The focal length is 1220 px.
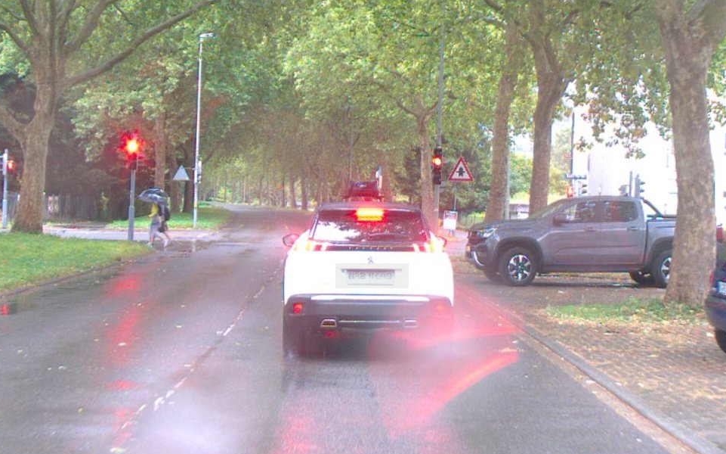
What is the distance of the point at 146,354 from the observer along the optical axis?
12.5 m

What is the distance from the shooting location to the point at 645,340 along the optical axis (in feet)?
46.4

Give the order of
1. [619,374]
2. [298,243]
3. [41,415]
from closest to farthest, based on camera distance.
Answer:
1. [41,415]
2. [619,374]
3. [298,243]

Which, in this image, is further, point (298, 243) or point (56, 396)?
point (298, 243)

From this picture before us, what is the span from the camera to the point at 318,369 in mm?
11931

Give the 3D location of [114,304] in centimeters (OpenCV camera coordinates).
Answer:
(-373, 111, 1847)

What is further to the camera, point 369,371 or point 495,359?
point 495,359

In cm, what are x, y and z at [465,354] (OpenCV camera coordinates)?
(102, 121, 1212)

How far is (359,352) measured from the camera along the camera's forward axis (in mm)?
11991

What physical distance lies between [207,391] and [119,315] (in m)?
6.81

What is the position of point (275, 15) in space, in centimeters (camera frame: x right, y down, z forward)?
(-316, -728, 4406)

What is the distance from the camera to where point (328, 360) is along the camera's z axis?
1197cm

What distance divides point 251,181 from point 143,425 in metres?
3.73

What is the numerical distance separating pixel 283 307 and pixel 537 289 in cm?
1241

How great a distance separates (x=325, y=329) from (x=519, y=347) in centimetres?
267

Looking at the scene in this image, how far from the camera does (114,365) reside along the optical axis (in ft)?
38.0

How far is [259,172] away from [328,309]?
1439 mm

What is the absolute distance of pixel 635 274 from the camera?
2672cm

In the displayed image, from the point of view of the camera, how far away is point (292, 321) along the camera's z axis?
11.9 metres

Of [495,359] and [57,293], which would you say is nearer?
[495,359]

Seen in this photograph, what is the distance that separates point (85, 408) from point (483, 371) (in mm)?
4232

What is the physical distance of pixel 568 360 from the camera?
41.4 feet

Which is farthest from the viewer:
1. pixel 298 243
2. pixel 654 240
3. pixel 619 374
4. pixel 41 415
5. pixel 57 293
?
pixel 654 240
